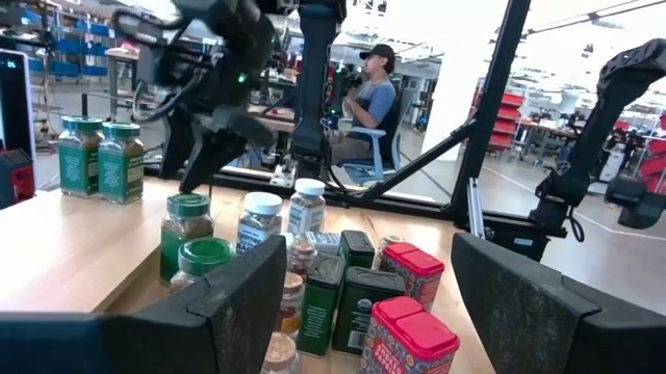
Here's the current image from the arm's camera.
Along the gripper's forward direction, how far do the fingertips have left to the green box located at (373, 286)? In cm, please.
16.9 centimetres in the pointing direction.
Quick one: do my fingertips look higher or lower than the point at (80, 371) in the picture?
The fingertips are higher in the picture.
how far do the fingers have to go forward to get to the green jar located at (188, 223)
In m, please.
That'd be 0.216 metres.
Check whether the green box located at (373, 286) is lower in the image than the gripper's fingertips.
Yes.
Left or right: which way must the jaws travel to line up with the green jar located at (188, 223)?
I'm going with left.
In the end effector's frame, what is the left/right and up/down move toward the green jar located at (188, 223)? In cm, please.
Shift 16.1 centimetres left and 9.5 centimetres down.
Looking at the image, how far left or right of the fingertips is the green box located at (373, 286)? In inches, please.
It's 1.0 inches right.
